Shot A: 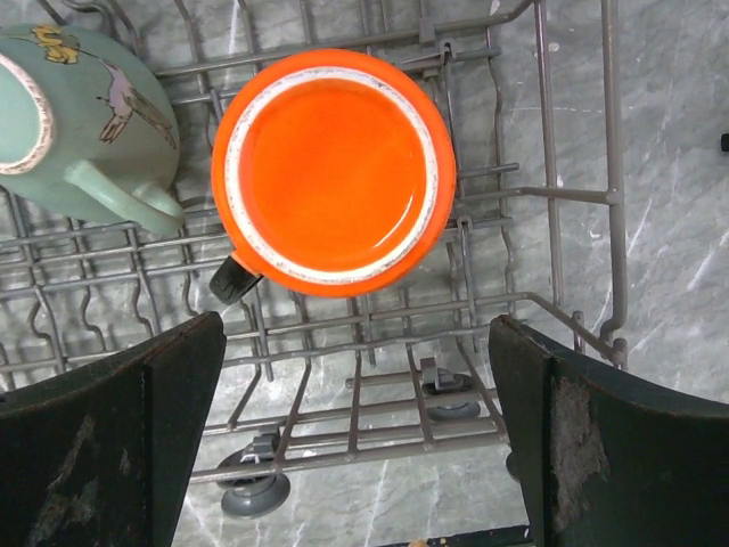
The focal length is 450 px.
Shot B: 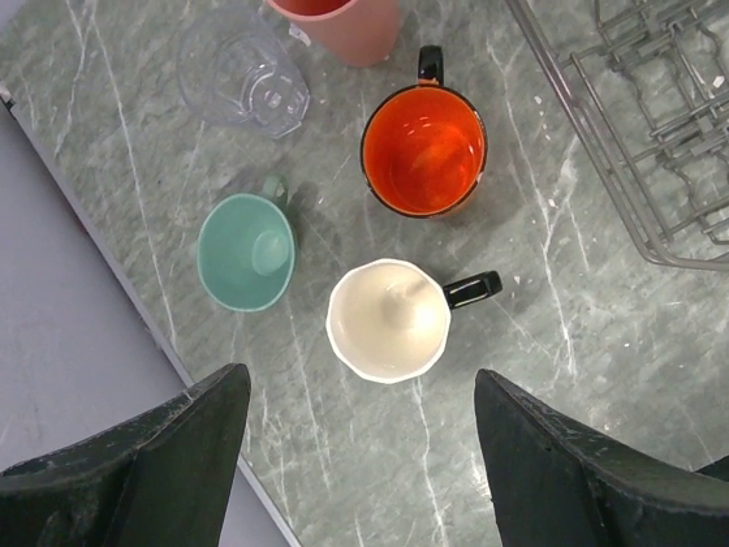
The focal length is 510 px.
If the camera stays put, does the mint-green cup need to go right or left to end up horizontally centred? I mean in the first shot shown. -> Right
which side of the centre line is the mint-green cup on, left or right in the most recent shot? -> Left
